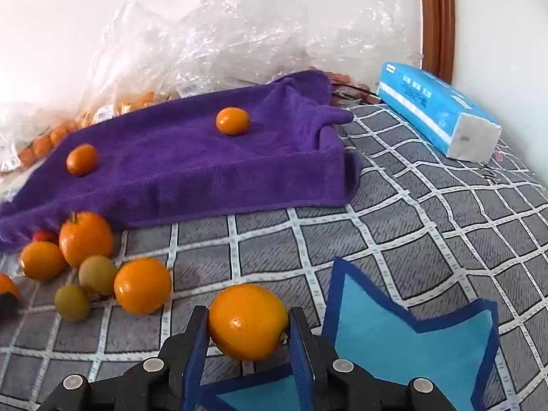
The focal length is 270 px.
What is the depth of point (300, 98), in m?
0.253
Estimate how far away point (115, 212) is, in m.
0.187
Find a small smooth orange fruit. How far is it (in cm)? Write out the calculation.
Pixel: (246, 316)
Endpoints: (212, 302), (279, 341)
Apparent size = √((279 − 212)² + (341 − 302)²) = 78 px
Physical size ≈ 3.2 cm
Distance from the camera = focal length × physical size / apparent size = 270 × 3.2 / 78 = 11.1 cm
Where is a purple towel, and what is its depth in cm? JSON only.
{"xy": [166, 143], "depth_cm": 29.4}
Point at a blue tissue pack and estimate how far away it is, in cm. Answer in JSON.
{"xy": [464, 133], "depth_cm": 18.4}
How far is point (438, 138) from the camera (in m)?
0.211
